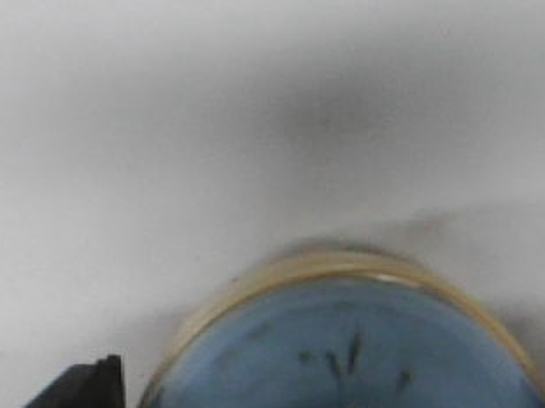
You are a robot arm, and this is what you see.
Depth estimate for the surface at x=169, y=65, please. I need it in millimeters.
The camera sees the surface at x=169, y=65 at a depth of 151 mm.
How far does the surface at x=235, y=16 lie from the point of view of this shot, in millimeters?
The camera is separated from the surface at x=235, y=16 by 151 mm.
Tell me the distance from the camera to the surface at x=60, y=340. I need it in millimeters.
The surface at x=60, y=340 appears at a camera distance of 150 mm.
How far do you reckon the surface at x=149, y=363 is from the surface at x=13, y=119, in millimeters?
The direct distance between the surface at x=149, y=363 and the surface at x=13, y=119 works out to 48 mm.
